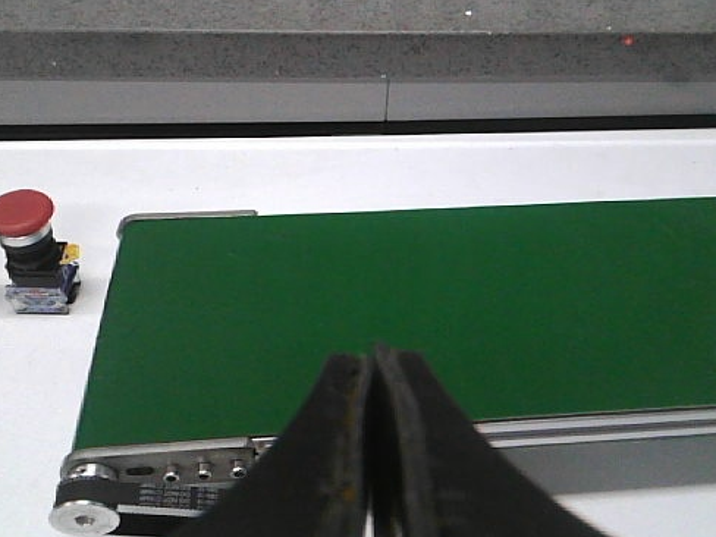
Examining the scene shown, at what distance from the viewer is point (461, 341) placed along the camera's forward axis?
0.36m

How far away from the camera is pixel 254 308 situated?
1.235 ft

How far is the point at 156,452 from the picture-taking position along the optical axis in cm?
31.5

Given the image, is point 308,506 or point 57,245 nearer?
point 308,506

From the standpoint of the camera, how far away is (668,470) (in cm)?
37.7

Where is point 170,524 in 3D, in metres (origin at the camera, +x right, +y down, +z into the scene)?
(-0.081, 0.111, 0.322)

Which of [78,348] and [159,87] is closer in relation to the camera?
[78,348]

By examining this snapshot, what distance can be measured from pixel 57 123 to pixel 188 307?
30.0 cm

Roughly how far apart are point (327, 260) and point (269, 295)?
0.134ft

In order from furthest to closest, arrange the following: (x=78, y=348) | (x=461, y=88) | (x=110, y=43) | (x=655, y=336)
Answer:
(x=461, y=88), (x=110, y=43), (x=78, y=348), (x=655, y=336)

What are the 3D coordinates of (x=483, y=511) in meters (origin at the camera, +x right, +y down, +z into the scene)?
(0.012, 0.023, 0.071)

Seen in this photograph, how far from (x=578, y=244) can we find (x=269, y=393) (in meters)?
0.20

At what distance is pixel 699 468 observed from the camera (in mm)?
380

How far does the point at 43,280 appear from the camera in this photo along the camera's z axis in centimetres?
44.1

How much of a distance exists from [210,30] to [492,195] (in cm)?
24.8

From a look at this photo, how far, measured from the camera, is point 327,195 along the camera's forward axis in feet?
1.81

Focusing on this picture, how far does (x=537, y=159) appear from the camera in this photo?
1.943 ft

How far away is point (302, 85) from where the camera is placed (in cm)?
57.6

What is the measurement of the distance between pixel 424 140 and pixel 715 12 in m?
0.26

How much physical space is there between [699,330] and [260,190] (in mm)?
323

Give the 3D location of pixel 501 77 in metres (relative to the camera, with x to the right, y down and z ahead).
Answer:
(0.116, -0.155, 0.577)

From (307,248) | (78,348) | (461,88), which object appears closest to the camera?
(307,248)

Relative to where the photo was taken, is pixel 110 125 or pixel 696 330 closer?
pixel 696 330
